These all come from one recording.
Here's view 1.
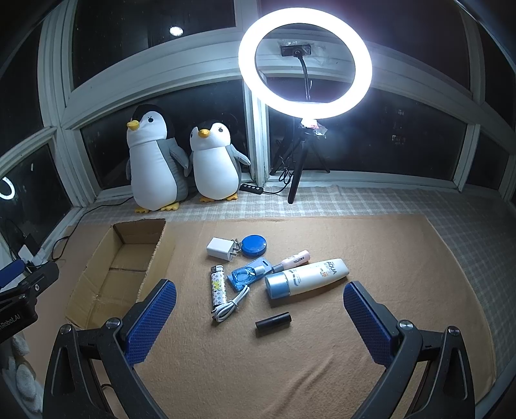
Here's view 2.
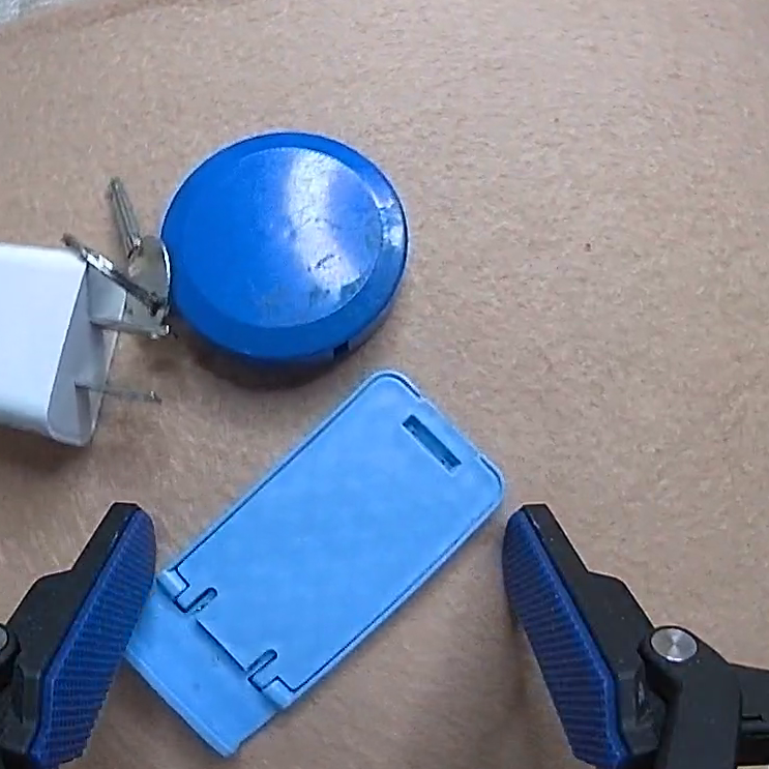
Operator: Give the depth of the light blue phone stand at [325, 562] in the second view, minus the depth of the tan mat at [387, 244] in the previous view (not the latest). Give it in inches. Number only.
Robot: -10.1
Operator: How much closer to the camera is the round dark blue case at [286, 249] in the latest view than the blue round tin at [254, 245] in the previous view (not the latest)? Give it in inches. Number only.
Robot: 10.3
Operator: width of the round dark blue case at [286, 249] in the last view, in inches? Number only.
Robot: 1.9
